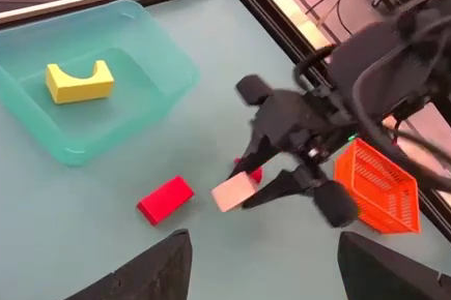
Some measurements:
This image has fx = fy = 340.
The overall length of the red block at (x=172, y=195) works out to 6.0cm.
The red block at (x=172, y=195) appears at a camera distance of 37.7cm.
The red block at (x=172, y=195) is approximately 3.0cm in width.
